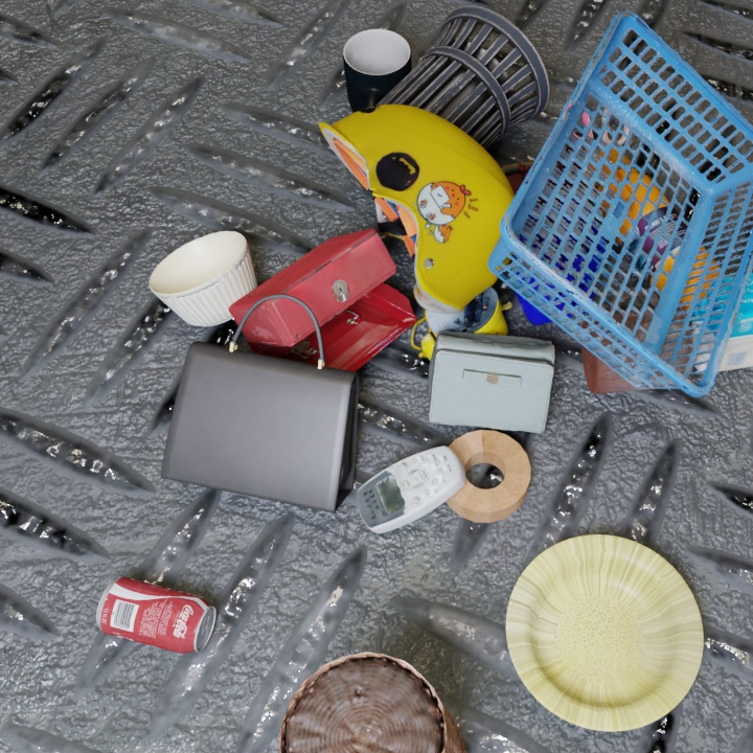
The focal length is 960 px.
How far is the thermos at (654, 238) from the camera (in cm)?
112.3
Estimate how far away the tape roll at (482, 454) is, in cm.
99.6
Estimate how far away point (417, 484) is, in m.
0.95
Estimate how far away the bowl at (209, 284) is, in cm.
106.6
